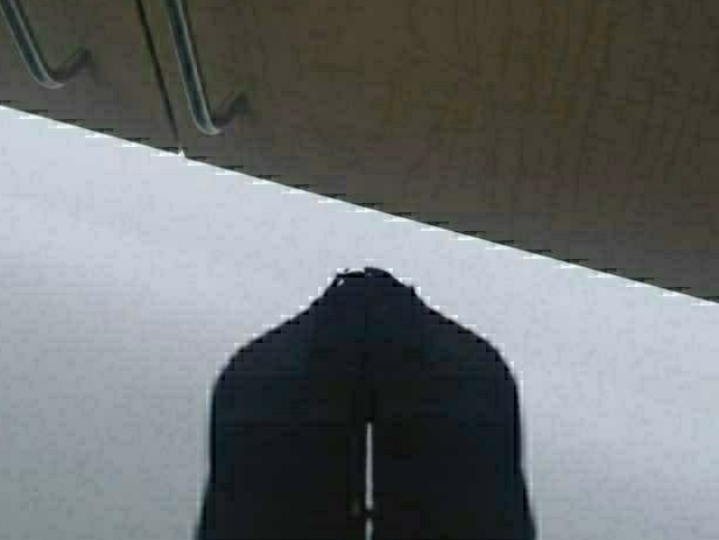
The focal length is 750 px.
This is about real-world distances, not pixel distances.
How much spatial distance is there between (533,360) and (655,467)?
4.71 inches

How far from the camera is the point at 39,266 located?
26.06 inches

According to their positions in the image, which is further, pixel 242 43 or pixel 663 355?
pixel 663 355

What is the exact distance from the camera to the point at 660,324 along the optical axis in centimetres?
61.3

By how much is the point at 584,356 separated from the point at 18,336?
18.08 inches

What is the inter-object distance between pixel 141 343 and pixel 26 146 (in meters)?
0.275

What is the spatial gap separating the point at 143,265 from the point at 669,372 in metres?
0.450

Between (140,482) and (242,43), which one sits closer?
(242,43)

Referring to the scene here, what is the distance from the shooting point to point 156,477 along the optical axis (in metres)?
0.547

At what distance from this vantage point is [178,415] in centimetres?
57.5

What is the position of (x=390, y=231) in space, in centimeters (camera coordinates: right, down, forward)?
(2.9, -3.5, 67.8)

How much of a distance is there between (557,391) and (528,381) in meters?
0.023

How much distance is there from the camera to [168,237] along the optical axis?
0.678 metres

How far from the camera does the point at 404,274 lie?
2.127 ft

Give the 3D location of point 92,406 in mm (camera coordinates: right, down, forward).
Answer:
(-203, 104, 582)

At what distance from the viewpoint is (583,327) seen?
613 millimetres

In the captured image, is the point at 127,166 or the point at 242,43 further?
the point at 127,166

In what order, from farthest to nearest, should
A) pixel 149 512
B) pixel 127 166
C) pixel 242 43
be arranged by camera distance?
pixel 127 166 → pixel 149 512 → pixel 242 43

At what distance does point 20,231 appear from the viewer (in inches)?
26.98

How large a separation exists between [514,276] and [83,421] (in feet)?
1.199

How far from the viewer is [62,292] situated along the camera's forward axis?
64.5 centimetres

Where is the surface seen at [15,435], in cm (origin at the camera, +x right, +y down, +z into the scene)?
(-25.5, 12.3, 56.9)

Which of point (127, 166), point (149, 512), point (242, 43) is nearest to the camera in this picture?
point (242, 43)
